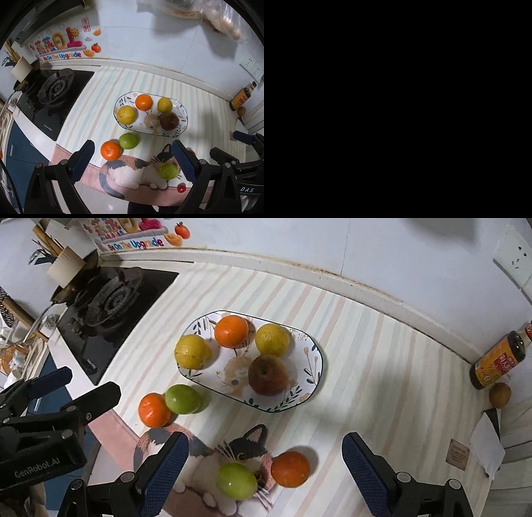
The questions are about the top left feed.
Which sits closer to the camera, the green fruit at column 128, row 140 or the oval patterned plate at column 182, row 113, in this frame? the green fruit
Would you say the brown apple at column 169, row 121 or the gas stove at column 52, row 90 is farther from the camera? the gas stove
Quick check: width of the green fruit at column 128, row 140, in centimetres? about 6.4 cm
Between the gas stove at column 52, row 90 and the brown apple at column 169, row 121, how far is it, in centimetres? about 58.9 cm
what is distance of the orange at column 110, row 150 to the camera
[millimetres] about 275 mm
